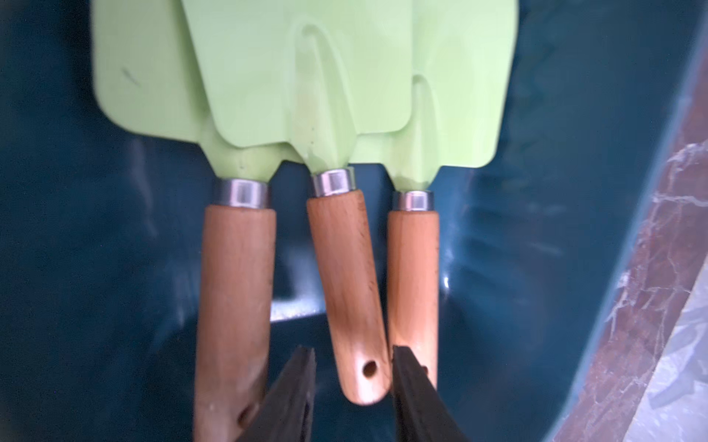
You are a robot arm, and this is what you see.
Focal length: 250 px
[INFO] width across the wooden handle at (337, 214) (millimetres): 21
